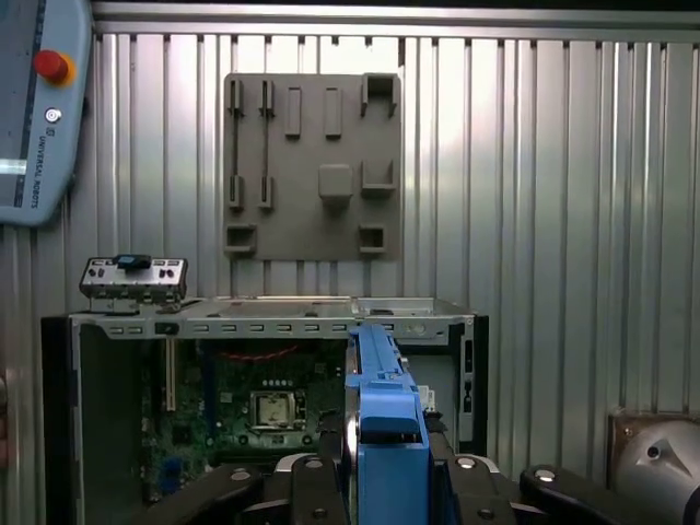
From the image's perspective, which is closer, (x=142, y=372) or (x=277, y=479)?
(x=277, y=479)

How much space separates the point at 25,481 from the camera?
0.52 m

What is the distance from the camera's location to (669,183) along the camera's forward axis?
0.52 metres

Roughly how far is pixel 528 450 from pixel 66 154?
63.9 cm

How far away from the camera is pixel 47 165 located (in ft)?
1.55

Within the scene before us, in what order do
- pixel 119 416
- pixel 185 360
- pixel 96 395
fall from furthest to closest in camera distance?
pixel 185 360 → pixel 119 416 → pixel 96 395

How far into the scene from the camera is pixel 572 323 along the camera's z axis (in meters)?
0.52

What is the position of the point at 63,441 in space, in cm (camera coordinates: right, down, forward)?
(-23.1, 14.0, 34.6)

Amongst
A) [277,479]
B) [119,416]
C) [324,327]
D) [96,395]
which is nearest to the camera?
[277,479]

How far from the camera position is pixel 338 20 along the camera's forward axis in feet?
1.68

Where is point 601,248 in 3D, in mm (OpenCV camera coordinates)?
(305, -23, 521)

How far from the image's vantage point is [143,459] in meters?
0.50

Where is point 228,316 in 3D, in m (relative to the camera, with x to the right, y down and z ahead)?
(-0.100, 0.040, 0.357)

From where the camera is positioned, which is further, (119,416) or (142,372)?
(142,372)

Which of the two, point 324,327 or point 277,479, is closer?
point 277,479

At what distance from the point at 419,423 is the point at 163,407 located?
0.45 meters

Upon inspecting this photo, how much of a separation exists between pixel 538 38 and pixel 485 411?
0.44 metres

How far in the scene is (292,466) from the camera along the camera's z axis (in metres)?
0.11

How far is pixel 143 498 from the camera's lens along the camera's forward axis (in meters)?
0.50

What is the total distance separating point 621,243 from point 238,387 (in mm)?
490

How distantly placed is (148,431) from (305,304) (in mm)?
254

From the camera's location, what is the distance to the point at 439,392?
0.36 meters

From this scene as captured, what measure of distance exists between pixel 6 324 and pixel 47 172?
194 mm
